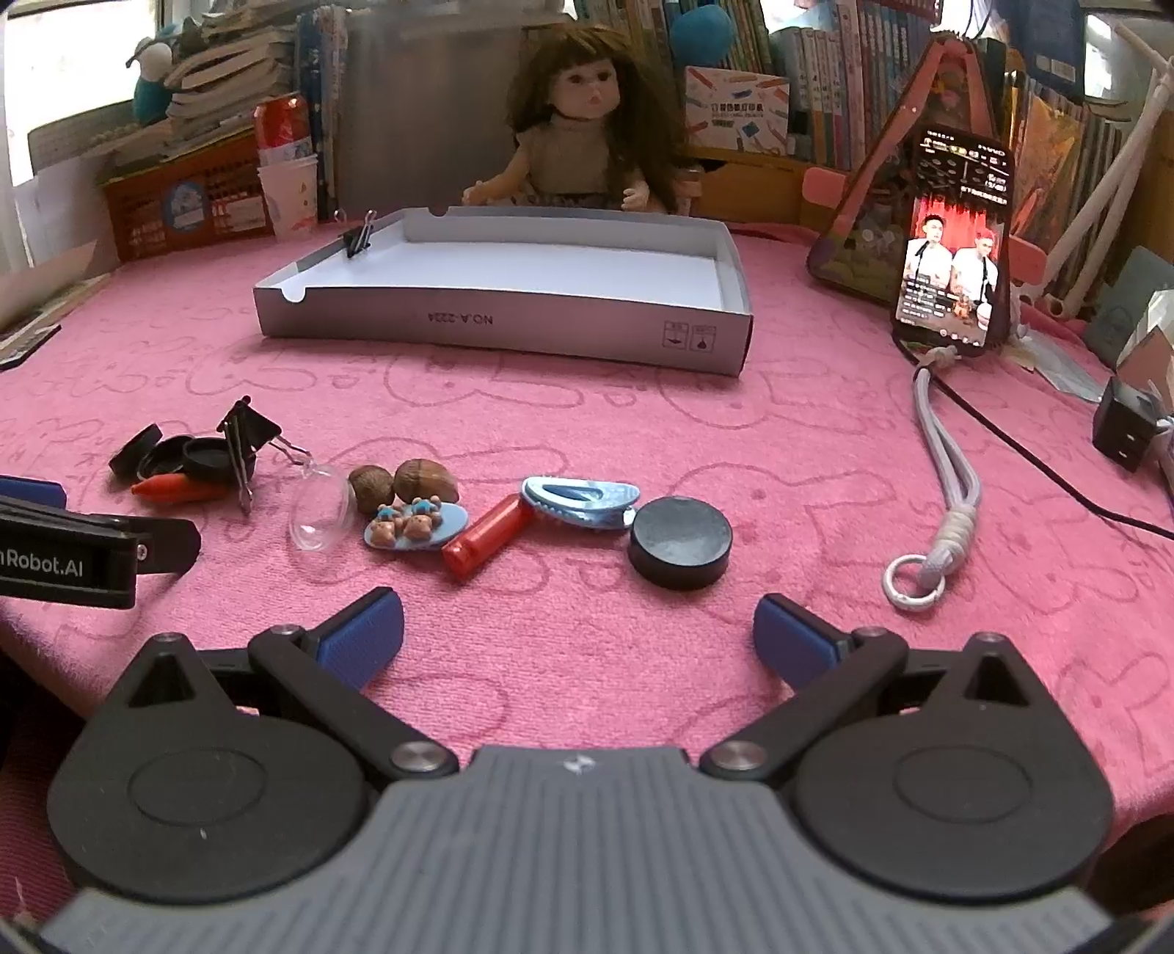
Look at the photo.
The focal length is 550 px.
After an up-down flip of the picture, where would the phone sit relative to the small binder clip located at [360, 235]: right or left?
=> right
Considering only the grey lanyard and the doll, is the doll in the foreground or the background?
=> the background
A guess about which side of the black puck the small binder clip located at [360, 235] is on turned out incorrect. Which side was guessed, right or left?
=> right
If this photo were mirrored horizontally, would the phone appear to the right or left of the red tube?
=> left
Quick one: tapping the grey lanyard to move it farther from the red tube. left or right side, as seen in the image?
=> left
In standard image pixel coordinates, would the check x(the bear charm) > x(the black puck) pass?
=> no
